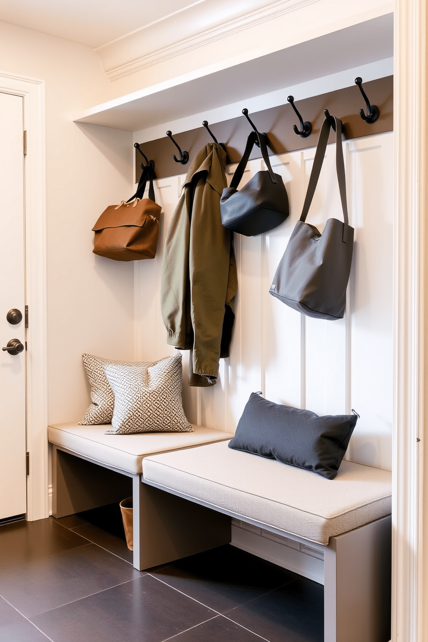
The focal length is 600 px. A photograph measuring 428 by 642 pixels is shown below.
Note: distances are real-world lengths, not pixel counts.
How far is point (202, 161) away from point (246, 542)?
1741 millimetres

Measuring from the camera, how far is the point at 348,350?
2.32 m

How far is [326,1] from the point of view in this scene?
2.31m

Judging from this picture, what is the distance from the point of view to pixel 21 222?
296 cm

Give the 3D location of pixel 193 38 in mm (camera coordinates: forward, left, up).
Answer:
(2824, 96, 1325)

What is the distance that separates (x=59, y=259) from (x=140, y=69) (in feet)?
3.53

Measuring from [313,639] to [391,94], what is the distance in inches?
74.3

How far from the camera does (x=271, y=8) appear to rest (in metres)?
2.47

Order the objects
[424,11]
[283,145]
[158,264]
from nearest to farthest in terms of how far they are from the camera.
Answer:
[424,11], [283,145], [158,264]

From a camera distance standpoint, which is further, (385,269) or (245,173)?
(245,173)

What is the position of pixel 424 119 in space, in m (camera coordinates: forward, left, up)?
(1.74, -0.61, 0.58)

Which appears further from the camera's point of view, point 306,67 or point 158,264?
point 158,264

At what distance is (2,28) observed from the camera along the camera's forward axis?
2.86m

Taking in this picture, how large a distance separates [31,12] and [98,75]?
526mm

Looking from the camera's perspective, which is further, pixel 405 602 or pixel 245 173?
pixel 245 173

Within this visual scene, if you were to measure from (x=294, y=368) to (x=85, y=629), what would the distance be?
1243 mm

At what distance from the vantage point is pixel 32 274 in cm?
300

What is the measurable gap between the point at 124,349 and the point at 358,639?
6.49ft

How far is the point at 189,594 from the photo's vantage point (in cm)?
228

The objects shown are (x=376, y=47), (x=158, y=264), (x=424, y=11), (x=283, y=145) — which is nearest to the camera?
(x=424, y=11)

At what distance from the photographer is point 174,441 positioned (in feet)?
8.77

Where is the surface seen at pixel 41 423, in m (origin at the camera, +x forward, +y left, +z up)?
(3.05, 0.87, -0.52)

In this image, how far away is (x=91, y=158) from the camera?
3.20 m
